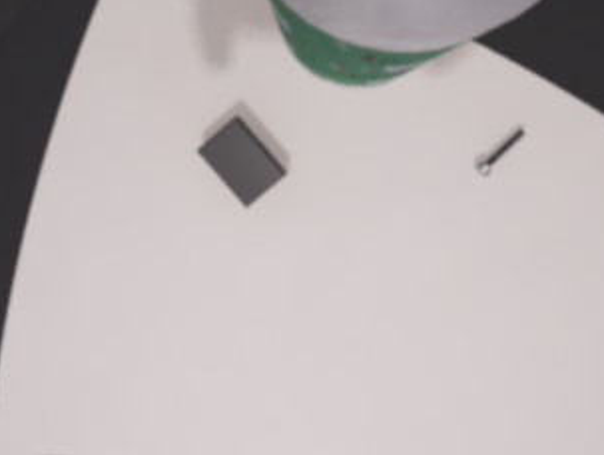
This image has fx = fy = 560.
Find out if the bolt at column 499, row 154 is farther than 4 inches from the camera
Answer: Yep
Depth to the block at column 242, row 160, please. Tell me briefly.
Answer: The camera is 9.2 inches from the block at column 242, row 160.
From where this photo was taken, how far away is pixel column 276, row 356? Tell me briefly.
Answer: About 10.4 inches.
At what distance from the camera does pixel column 114, row 236 appear? Tell me briefly.
Answer: It's 10.0 inches away.
For this image, determine the depth of pixel column 591, row 330. Tell me briefly.
Answer: That's 10.1 inches.
